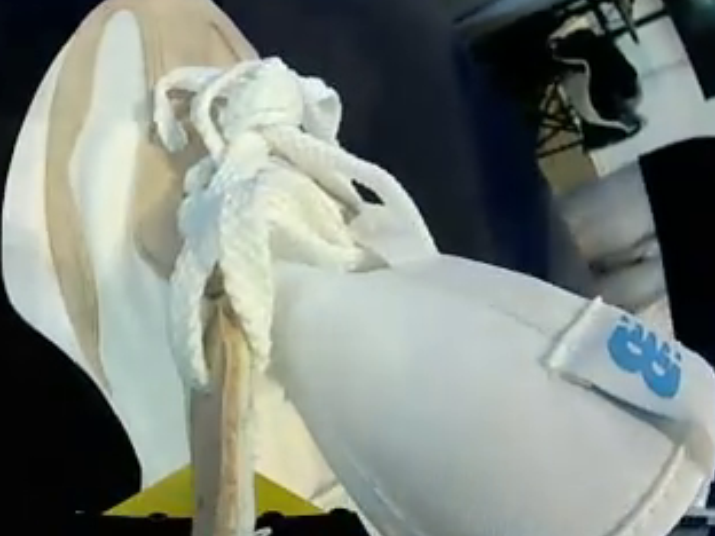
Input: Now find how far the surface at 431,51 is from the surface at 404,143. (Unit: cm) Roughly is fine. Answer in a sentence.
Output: Measured point to point, the surface at 404,143 and the surface at 431,51 are 11 cm apart.
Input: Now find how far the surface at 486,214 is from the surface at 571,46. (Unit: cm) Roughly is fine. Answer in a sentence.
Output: Measured point to point, the surface at 571,46 and the surface at 486,214 are 187 cm apart.
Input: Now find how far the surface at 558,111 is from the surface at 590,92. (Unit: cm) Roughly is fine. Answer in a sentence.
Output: Measured point to point, the surface at 590,92 and the surface at 558,111 are 38 cm apart.
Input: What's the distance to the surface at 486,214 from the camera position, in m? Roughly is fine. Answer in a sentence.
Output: In this image, the depth of the surface at 486,214 is roughly 0.38 m.
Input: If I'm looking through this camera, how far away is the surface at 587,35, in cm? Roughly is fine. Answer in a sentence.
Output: Relative to the camera, the surface at 587,35 sits at a depth of 180 cm.
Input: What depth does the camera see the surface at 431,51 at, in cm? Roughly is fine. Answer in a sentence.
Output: Looking through the camera, the surface at 431,51 is about 37 cm away.
